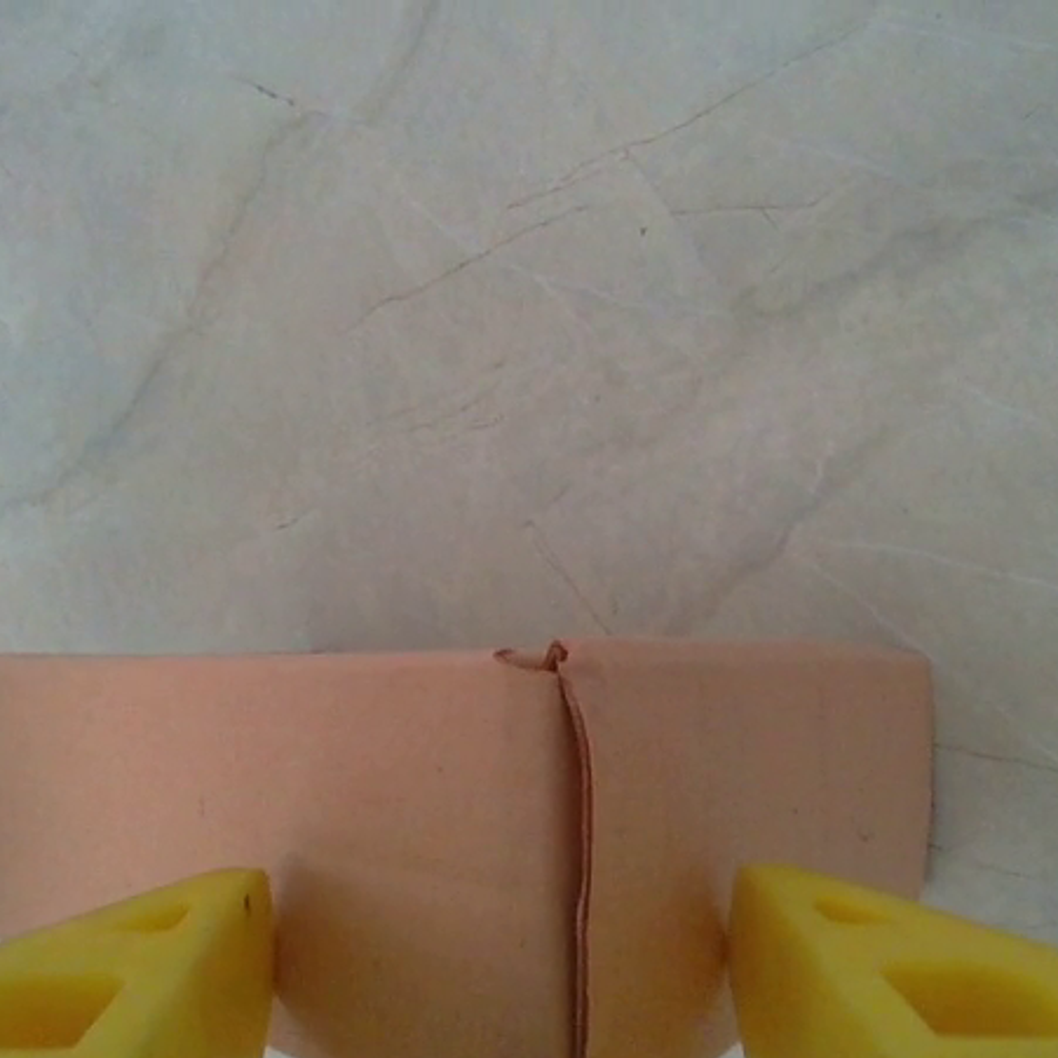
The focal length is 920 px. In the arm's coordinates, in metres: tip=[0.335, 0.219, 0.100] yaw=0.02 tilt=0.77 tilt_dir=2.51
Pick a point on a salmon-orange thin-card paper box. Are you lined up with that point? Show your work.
Salmon-orange thin-card paper box: pixel (500, 838)
Spot straight below the gripper: (501, 913)
Error right in the image ≈ 0.007 m
Error up in the image ≈ 0.012 m
Image right, in the arm's axes = (cos(yaw), sin(yaw)) = (cos(0.02), sin(0.02)) = (1.000, 0.020)
Image up, in the arm's axes = (-sin(yaw), cos(yaw)) = (-0.020, 1.000)
Move = error right × image right + error up × image up = 0.007 × (1.000, 0.020) + 0.012 × (-0.020, 1.000) = (0.007, 0.012) m
Target = tip + move = (0.335, 0.219) + (0.007, 0.012) = (0.342, 0.231) m
Distance to move = √(0.007² + 0.012²) = 0.014 m
Lined up (within 0.02 m)? 0.014 < 0.02, so yes
